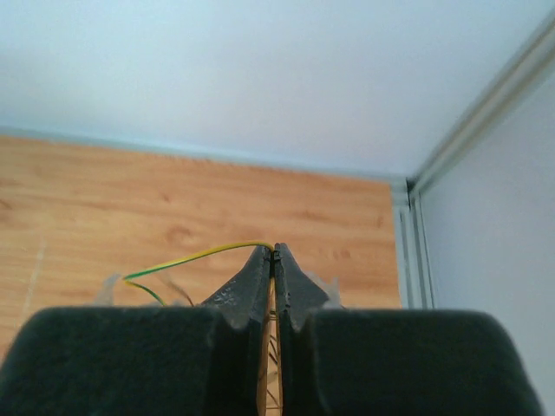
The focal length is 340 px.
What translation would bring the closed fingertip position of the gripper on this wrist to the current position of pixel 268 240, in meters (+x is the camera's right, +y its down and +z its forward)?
(-0.005, 0.038, 0.410)

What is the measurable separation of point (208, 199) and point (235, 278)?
0.494m

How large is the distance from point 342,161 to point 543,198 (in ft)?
1.063

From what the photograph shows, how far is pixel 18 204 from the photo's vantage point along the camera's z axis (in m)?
0.545

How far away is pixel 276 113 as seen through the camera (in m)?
0.543

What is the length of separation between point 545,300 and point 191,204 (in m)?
0.496

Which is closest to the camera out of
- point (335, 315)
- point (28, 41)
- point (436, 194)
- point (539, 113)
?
point (335, 315)

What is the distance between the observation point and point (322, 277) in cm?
53.7

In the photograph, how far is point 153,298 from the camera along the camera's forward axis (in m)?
0.498

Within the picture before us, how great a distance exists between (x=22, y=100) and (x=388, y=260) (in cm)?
66.9

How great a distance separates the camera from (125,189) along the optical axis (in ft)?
1.894

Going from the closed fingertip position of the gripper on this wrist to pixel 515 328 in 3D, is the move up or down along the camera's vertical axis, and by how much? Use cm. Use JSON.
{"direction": "down", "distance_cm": 12.5}

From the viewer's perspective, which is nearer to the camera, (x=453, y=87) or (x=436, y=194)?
(x=453, y=87)

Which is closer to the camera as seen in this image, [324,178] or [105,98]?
[105,98]

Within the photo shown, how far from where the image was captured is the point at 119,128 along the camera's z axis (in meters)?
0.606

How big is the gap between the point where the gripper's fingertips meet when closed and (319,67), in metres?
0.379

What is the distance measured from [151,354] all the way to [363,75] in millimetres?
492

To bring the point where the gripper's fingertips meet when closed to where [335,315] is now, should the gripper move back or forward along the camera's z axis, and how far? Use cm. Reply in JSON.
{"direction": "back", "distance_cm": 11.5}

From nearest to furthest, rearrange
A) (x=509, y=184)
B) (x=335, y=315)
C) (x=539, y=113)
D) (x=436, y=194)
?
(x=335, y=315) < (x=539, y=113) < (x=509, y=184) < (x=436, y=194)

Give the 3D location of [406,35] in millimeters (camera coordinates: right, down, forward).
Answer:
(160, -207, 408)

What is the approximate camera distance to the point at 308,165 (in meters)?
0.639

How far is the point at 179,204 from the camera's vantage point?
57.3cm

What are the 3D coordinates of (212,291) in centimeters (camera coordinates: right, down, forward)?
(-9.4, 13.0, 51.1)

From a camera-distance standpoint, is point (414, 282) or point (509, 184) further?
point (414, 282)

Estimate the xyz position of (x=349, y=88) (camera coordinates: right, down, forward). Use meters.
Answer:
(0.107, -0.169, 0.485)

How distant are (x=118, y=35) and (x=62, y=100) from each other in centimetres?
19.4

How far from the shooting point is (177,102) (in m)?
0.538
